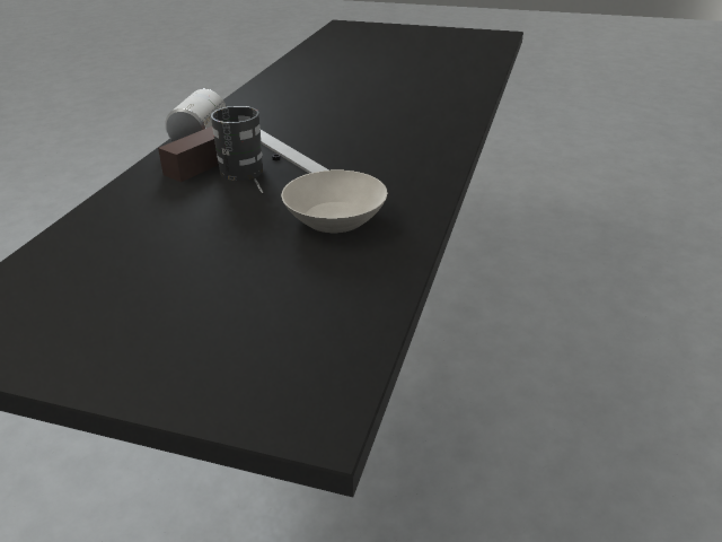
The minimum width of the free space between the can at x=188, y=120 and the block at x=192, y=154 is 13 mm.
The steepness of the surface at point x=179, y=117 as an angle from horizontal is 89°.
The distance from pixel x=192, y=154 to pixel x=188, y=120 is 103 mm.
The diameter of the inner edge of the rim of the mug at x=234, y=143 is 68 mm.
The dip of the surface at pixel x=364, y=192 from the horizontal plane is 50°.
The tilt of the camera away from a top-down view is 56°.
